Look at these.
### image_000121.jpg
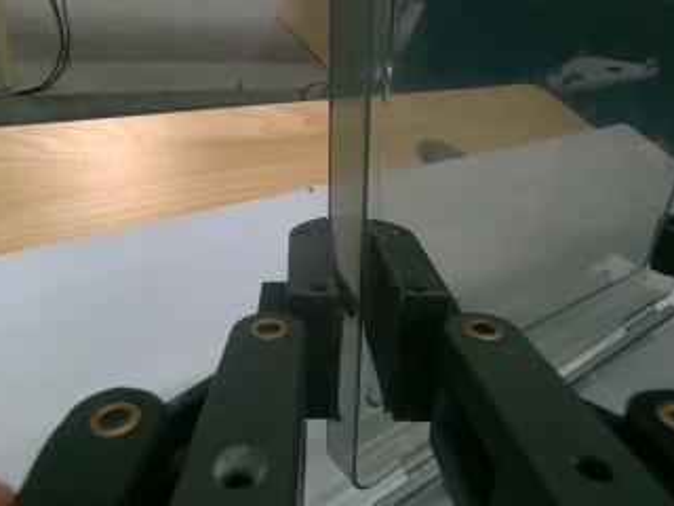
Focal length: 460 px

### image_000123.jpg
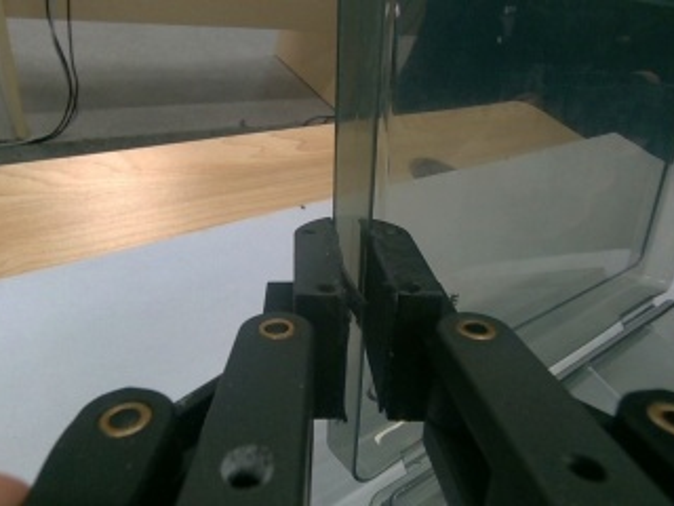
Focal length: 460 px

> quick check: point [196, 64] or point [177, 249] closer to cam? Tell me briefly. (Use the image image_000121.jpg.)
Closer: point [177, 249]
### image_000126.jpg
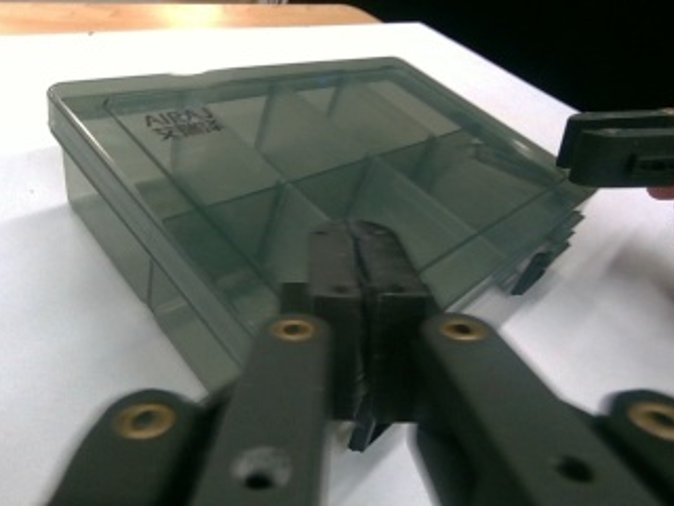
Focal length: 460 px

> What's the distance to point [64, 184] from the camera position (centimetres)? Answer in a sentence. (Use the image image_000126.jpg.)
It's about 17.5 cm away.
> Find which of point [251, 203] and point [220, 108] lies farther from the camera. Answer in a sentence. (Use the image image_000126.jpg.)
The more distant is point [220, 108].
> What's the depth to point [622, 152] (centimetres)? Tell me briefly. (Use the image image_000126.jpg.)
About 19.2 cm.
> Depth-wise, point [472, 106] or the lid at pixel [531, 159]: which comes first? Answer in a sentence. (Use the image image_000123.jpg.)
The closer one is point [472, 106].
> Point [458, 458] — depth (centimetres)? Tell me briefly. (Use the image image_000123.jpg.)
6.6 cm, roughly.
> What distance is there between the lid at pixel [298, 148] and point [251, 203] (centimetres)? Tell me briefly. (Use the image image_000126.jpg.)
Best guess: 4.6 cm.
